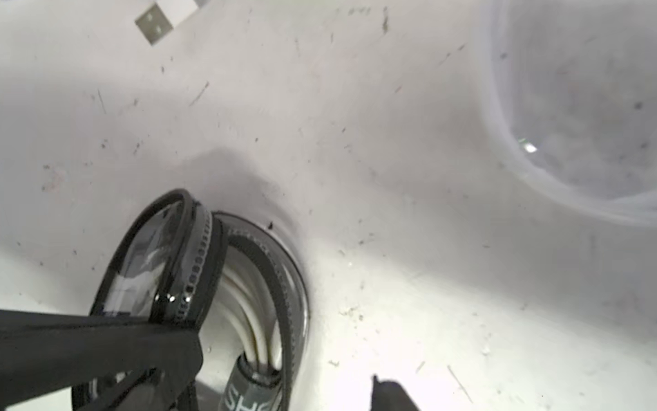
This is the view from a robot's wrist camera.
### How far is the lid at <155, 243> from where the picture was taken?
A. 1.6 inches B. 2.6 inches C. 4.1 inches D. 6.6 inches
D. 6.6 inches

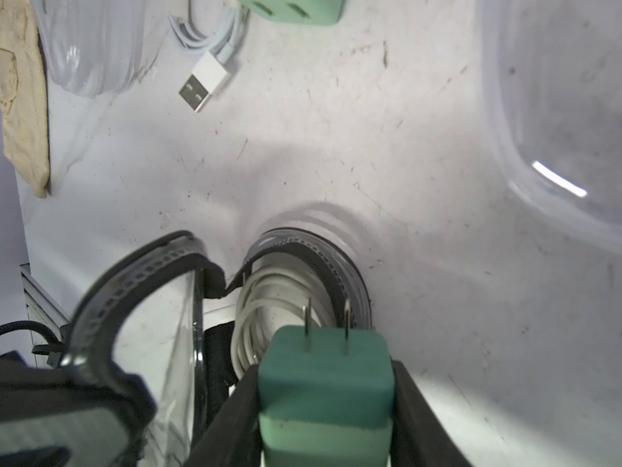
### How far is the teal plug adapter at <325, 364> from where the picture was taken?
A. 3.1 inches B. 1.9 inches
A. 3.1 inches

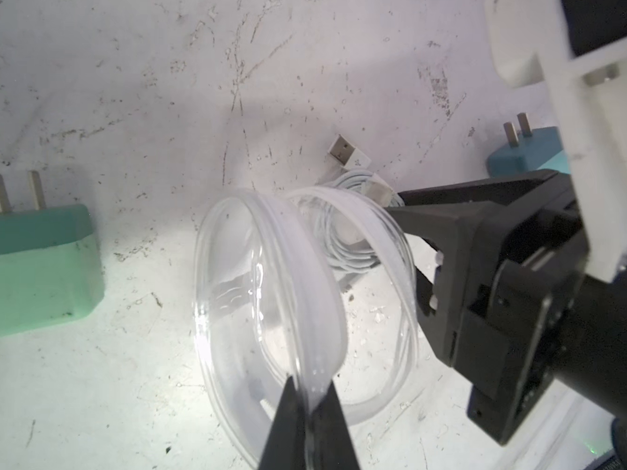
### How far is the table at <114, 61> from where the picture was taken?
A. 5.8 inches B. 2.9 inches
A. 5.8 inches

